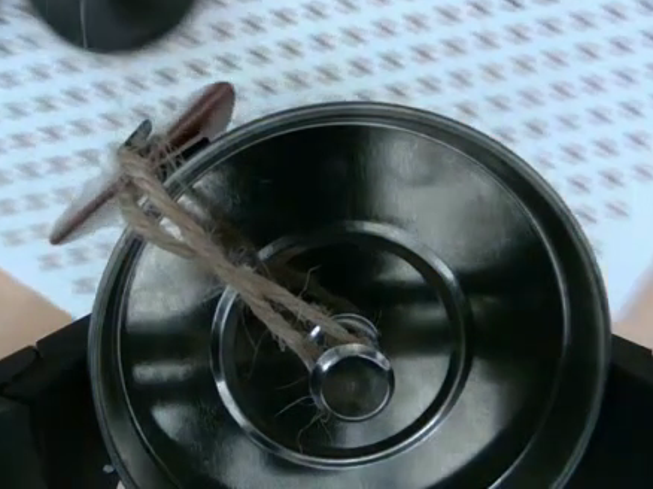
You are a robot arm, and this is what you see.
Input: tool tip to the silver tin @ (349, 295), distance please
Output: 1.0 in
